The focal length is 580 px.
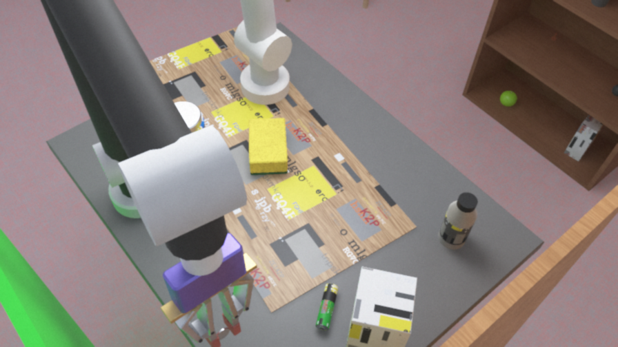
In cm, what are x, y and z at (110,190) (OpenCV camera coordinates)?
(-34.1, 2.9, 99.1)

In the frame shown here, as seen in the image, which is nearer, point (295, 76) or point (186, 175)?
point (186, 175)

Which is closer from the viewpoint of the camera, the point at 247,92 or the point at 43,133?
the point at 247,92

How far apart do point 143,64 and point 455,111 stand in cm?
205.6

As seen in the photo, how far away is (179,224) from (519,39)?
204.5 cm

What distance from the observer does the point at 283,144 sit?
1.050 metres

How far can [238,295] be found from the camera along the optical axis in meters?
0.653

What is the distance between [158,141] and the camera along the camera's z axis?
0.468 metres

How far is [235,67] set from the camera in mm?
1221

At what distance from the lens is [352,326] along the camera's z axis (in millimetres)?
714

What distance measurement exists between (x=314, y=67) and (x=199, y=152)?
2.641 ft

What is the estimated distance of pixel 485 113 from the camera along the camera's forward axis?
7.901 feet

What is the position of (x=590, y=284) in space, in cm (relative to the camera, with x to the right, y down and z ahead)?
(95.3, 37.5, 195.7)

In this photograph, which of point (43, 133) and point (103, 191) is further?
point (43, 133)

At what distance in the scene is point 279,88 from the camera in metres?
1.139

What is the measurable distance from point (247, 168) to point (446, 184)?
366mm

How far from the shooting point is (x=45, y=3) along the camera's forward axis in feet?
2.100
